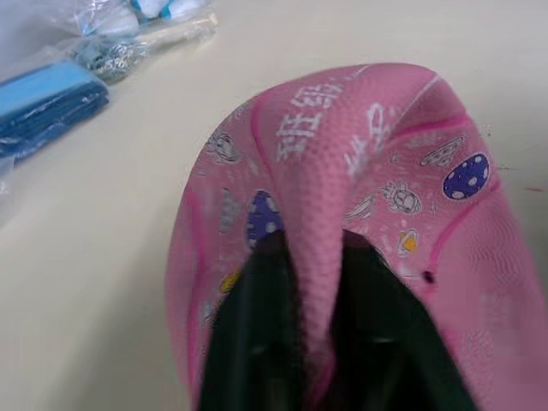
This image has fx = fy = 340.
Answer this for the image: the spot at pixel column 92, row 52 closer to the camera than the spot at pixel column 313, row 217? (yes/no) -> No
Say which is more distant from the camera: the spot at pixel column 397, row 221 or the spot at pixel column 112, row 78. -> The spot at pixel column 112, row 78
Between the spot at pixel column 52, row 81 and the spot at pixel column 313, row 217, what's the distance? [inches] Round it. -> 19 inches
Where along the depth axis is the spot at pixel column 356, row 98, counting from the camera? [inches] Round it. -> 3 inches
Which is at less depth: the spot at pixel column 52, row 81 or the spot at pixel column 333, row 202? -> The spot at pixel column 333, row 202
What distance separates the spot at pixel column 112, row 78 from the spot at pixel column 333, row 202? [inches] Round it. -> 20 inches
